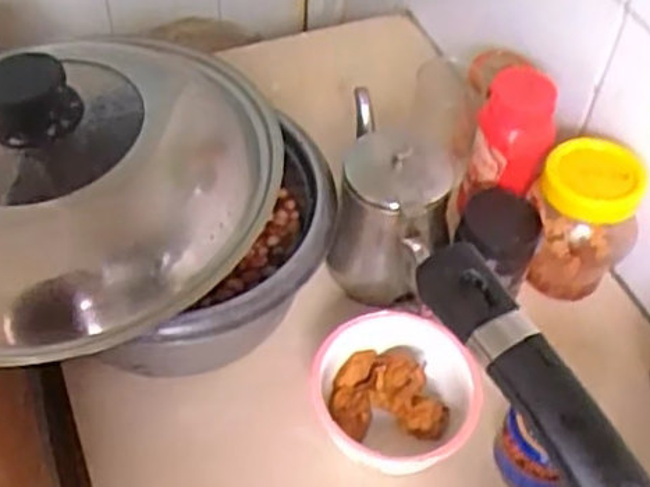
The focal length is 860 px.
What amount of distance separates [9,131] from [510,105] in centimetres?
39.4

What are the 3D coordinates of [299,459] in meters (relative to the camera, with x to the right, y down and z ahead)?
(-0.019, 0.167, 0.663)

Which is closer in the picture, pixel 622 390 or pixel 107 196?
pixel 107 196

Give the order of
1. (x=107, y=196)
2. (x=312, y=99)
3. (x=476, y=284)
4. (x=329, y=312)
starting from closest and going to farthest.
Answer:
(x=476, y=284)
(x=107, y=196)
(x=329, y=312)
(x=312, y=99)

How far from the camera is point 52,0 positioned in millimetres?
1235

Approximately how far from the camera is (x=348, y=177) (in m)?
0.688

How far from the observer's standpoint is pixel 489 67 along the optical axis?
0.772 metres

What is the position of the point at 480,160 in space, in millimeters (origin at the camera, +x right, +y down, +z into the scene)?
(136, -72, 753)

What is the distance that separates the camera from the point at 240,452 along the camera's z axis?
26.02 inches

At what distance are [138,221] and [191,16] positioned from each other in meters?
0.710

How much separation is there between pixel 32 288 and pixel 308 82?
0.481 m

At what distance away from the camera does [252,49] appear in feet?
3.349

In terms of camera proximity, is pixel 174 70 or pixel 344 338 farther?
pixel 174 70

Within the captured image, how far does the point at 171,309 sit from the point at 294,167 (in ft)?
0.629

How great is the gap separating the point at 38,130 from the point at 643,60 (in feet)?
1.528

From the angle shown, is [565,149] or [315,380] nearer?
[315,380]

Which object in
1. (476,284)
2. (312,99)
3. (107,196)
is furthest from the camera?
(312,99)

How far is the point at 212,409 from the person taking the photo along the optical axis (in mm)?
679

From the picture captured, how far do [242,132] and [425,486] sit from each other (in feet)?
1.058

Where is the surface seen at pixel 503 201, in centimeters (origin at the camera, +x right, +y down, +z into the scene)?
(15.3, -3.6, 74.3)

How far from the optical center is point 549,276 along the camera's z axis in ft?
2.521

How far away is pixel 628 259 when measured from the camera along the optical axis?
743 millimetres

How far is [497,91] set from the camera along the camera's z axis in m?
0.717
